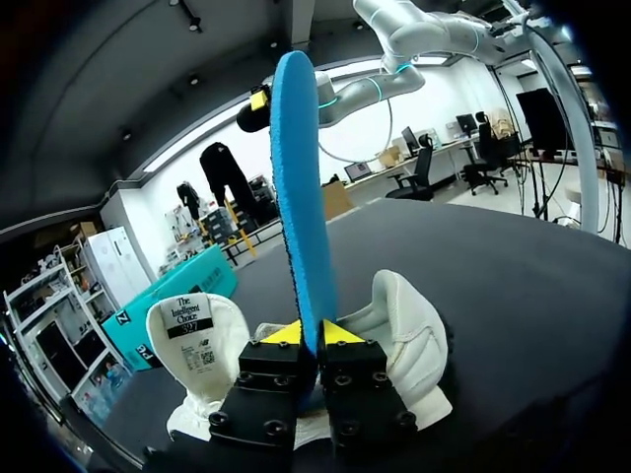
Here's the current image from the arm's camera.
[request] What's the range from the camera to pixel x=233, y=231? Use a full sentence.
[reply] In camera coordinates, pixel x=233, y=231 has a depth of 279 cm.
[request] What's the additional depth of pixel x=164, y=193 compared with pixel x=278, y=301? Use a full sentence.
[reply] The front-to-back separation from pixel x=278, y=301 back to pixel x=164, y=193 is 251 cm.
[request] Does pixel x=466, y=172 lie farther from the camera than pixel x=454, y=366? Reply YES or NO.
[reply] YES
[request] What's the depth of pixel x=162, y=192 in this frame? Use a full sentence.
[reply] The photo places pixel x=162, y=192 at a depth of 294 cm.
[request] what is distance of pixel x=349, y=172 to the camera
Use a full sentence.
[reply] The range from the camera to pixel x=349, y=172 is 291 cm.
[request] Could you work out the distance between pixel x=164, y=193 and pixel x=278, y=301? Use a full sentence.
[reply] Between pixel x=164, y=193 and pixel x=278, y=301, the distance is 374 cm.
